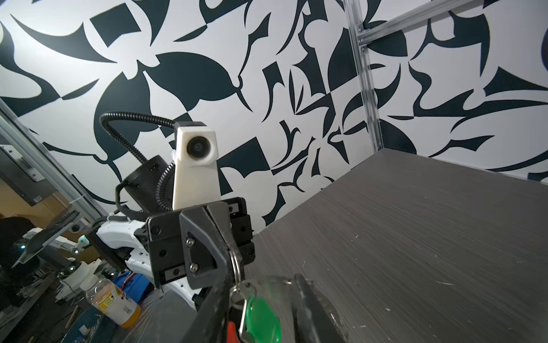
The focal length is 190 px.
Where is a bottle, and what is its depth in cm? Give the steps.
Position in the image: (105, 295)
Edges: (84, 279), (136, 320)
Size in the image = sqrt((136 - 84)^2 + (320 - 279)^2) = 66 px
True size ≈ 20.0 cm
Distance from the camera = focal length * true size / size in the image = 190 * 20.0 / 66 = 57.6 cm
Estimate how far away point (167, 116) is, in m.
0.583
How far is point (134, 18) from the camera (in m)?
0.497
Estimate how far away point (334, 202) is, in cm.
66.9
